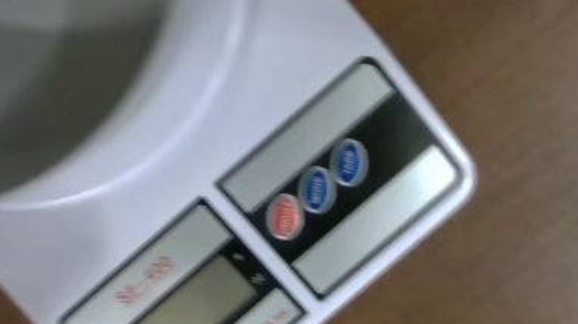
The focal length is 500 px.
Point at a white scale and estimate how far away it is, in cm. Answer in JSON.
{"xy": [207, 256], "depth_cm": 17.1}
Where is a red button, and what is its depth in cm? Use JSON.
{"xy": [285, 212], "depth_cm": 17.1}
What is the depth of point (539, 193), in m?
0.190
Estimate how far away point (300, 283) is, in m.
0.175
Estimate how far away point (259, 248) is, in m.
0.172
